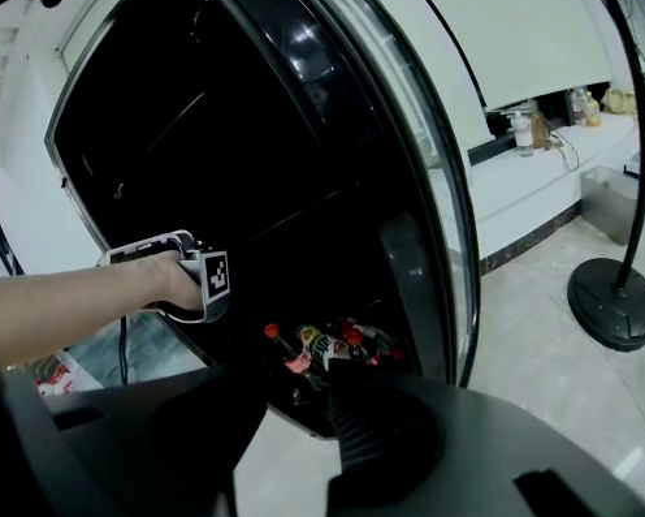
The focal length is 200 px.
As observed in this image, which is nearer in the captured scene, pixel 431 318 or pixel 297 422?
pixel 431 318

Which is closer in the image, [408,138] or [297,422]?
[408,138]

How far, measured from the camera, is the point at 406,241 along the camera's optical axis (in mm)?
146

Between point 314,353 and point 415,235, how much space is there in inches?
17.55

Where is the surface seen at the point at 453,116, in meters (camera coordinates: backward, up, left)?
(-0.661, 0.596, -0.564)

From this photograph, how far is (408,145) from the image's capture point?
0.105 m

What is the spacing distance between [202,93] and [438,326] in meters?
0.392

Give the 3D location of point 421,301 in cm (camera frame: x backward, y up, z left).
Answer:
(-17.3, -3.9, -9.3)

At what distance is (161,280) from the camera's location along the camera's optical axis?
15.9cm

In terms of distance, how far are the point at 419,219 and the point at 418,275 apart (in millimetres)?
52

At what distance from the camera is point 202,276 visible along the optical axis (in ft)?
0.549

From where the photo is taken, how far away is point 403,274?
0.166 m

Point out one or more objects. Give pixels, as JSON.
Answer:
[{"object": "glass door", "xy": [405, 149]}, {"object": "fan stand", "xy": [613, 305]}]

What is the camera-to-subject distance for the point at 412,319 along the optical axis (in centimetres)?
19.4

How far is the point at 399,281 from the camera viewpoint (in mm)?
174

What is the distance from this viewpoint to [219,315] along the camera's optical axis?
0.196 metres

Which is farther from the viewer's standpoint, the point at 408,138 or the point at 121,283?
the point at 121,283

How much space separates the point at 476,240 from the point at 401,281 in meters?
0.420
